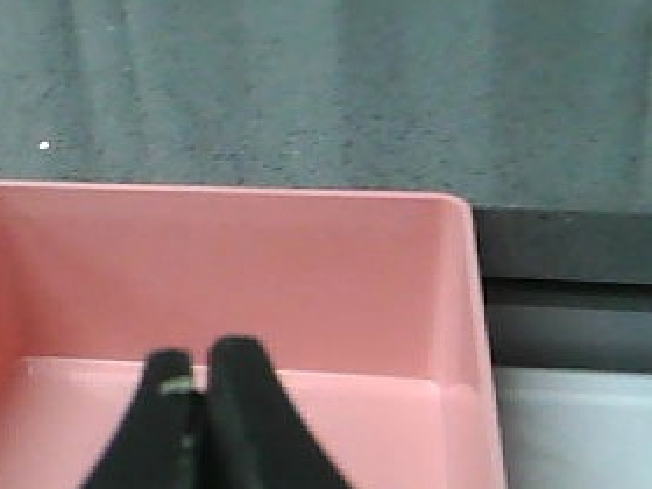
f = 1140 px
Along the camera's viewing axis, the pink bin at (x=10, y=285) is 56.7 cm out.
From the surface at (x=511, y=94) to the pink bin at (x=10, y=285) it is 30.2 cm.
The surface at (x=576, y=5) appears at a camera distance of 80.5 cm.
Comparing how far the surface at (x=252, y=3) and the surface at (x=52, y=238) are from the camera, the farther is the surface at (x=252, y=3).
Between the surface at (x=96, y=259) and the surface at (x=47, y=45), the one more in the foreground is the surface at (x=96, y=259).
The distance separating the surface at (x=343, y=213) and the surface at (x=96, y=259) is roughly 12.4 cm.
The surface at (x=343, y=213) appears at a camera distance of 54.1 cm.
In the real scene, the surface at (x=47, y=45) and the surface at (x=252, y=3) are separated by 15.7 cm, point to point.
